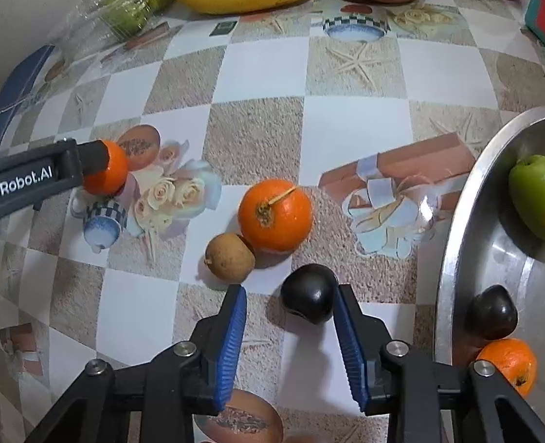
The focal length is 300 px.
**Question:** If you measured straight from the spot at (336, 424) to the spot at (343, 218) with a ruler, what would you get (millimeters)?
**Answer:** 112

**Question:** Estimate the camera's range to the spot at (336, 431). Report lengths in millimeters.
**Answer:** 126

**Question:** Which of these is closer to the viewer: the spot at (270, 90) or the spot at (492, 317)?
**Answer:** spot at (492, 317)

